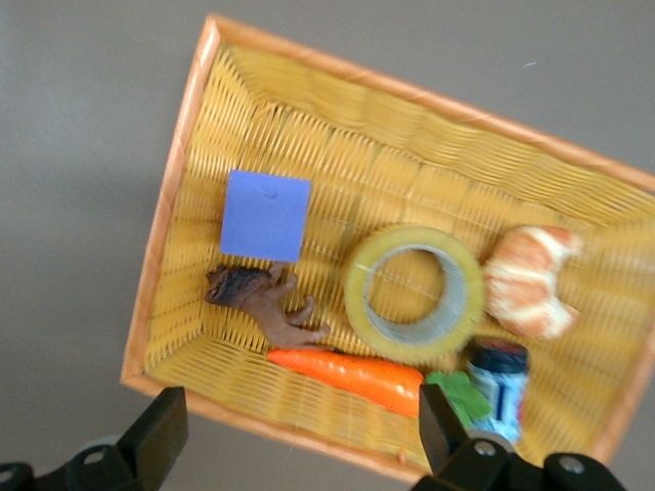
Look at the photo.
If I put my fingers on the right side of the tape, from the camera's view, are they between the tape and the purple block seen at 264,217?
Answer: No.
In a mirror-image copy of the picture, is the tape farther right than the purple block seen at 264,217?
Answer: No.
